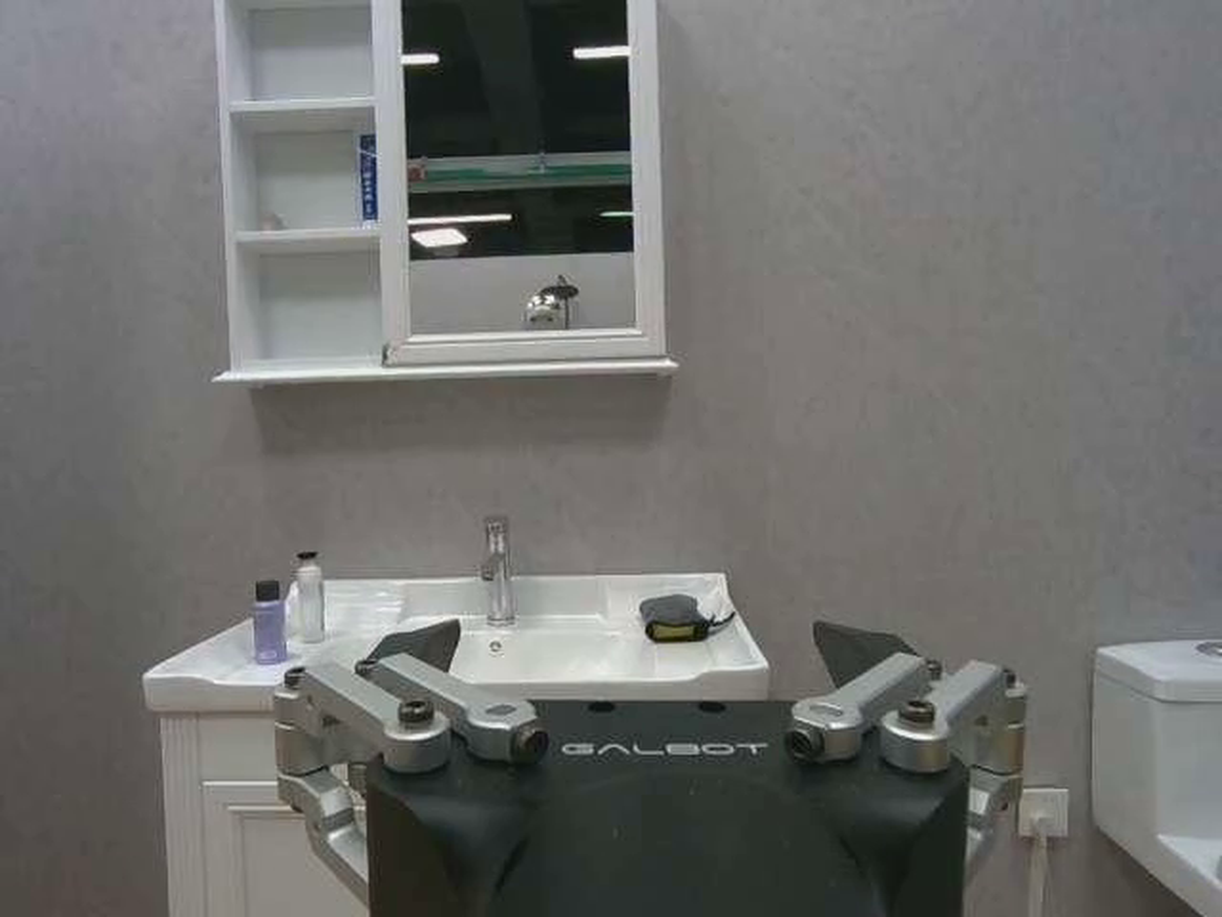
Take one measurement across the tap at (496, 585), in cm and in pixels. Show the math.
Physical size ≈ 19.7 cm
Edges: (491, 516), (500, 625)
Size in the image = sqrt((500 - 491)^2 + (625 - 516)^2) = 109 px
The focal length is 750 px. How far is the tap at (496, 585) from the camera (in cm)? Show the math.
Depth = focal length * physical size / size in the image = 750 * 19.7 / 109 = 135.6 cm
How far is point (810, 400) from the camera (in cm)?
136.9
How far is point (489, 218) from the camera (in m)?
1.284
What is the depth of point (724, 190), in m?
1.350
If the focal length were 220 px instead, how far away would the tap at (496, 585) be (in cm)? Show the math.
Depth = focal length * physical size / size in the image = 220 * 19.7 / 109 = 39.8 cm
